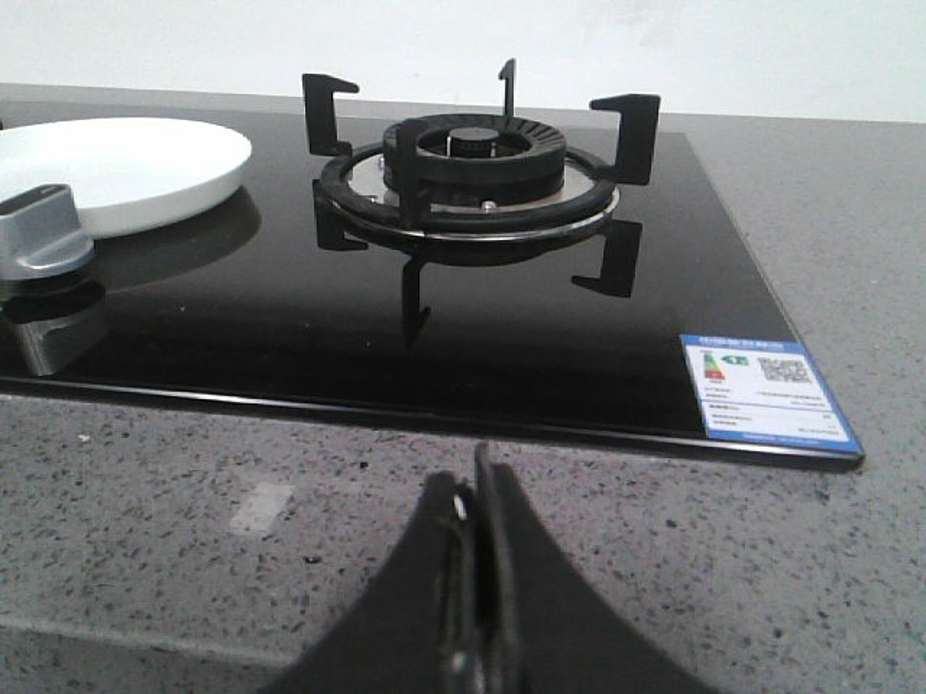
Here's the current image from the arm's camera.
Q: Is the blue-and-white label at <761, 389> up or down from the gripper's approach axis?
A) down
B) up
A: A)
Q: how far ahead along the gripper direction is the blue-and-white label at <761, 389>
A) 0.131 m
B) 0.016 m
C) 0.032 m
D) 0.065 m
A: A)
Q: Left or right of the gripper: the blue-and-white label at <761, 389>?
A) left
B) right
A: B)
